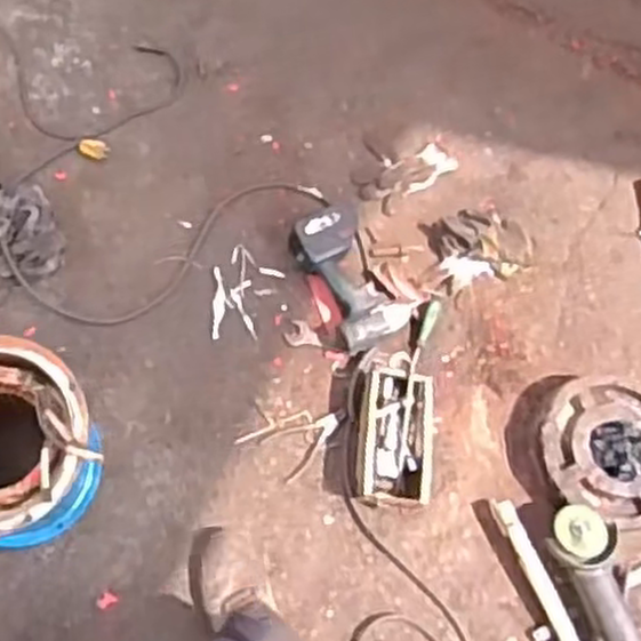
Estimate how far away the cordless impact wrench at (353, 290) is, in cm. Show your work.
Edge pixels: (316, 213), (388, 340)
Actual span parallel to the image plane ≈ 25.6 cm
Apparent span = √((388 - 316)² + (340 - 213)²) = 146 px
Focal length ≈ 870 px
Distance from the camera = focal length × actual span / apparent span = 870 × 25.6 / 146 = 152.5 cm
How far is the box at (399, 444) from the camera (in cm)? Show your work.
Edge pixels: (397, 366), (392, 505)
Actual span parallel to the image plane ≈ 22.6 cm
Apparent span = √((397 - 392)² + (505 - 366)²) = 139 px
Distance from the camera = focal length × actual span / apparent span = 870 × 22.6 / 139 = 141.5 cm
